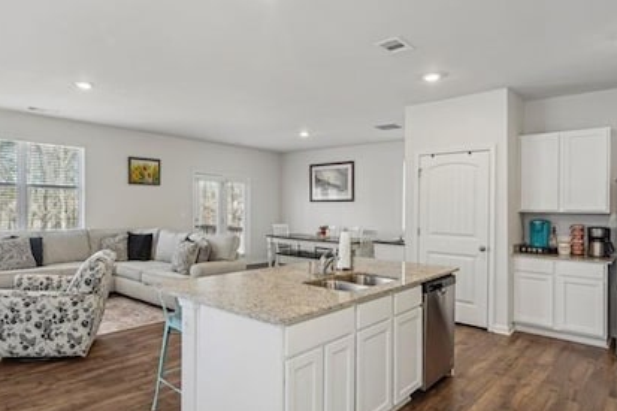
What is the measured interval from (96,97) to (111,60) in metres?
1.47

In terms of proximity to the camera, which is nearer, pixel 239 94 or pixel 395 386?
pixel 395 386

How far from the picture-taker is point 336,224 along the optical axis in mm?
9306

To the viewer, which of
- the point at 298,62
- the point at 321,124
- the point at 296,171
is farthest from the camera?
the point at 296,171

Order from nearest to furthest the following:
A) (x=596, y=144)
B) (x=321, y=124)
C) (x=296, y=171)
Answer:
(x=596, y=144)
(x=321, y=124)
(x=296, y=171)

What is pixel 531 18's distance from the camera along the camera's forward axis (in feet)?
10.1

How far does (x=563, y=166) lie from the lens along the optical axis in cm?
483

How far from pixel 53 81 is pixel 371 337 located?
3864 millimetres

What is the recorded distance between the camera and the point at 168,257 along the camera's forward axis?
6.28 m

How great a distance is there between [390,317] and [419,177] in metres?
2.85

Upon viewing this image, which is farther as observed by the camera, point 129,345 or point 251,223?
point 251,223

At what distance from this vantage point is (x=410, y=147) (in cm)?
547

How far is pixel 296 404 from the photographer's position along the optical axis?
2.07 metres

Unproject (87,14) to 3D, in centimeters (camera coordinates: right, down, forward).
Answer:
(-145, -125, 275)

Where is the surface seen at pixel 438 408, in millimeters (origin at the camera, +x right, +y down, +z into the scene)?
(840, 1341, 3097)

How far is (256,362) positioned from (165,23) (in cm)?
228

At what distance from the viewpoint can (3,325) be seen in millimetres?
3348

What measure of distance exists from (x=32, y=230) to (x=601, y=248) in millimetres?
6795

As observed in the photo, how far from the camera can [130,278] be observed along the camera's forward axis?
5766 mm

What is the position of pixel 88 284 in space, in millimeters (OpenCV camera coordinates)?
(-1846, 663, 3568)

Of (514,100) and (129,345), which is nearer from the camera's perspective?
(129,345)

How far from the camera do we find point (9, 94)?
468 cm

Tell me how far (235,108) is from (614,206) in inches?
166
